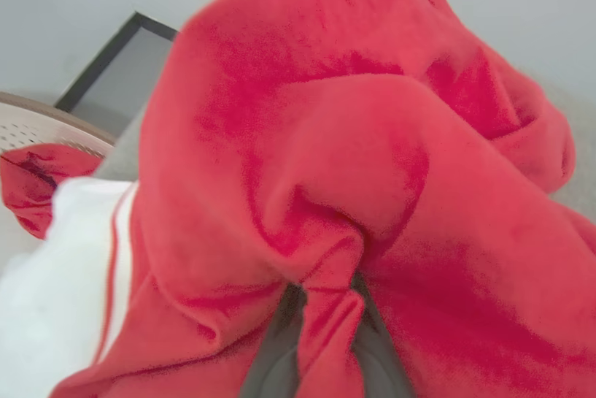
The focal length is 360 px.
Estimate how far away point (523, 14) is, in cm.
30.5
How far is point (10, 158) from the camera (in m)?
0.41
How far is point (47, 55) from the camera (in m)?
0.51
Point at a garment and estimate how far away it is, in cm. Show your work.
Location: (36, 166)
Edges: (11, 210), (61, 144)
Apparent size = √((61 - 11)² + (210 - 144)²) = 83 px
Actual size ≈ 9.7 cm
Depth = focal length × actual size / apparent size = 360 × 9.7 / 83 = 42.1 cm
